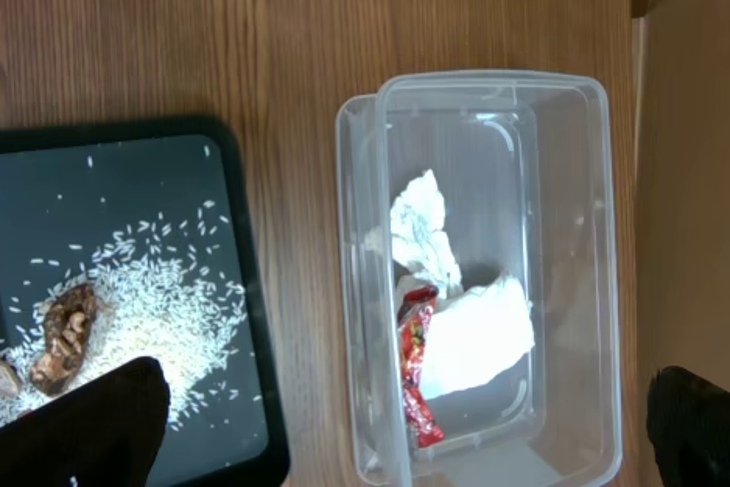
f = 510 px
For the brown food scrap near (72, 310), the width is 0.027 m.
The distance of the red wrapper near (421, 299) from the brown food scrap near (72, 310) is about 0.231 m.
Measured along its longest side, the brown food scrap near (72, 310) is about 0.072 m.
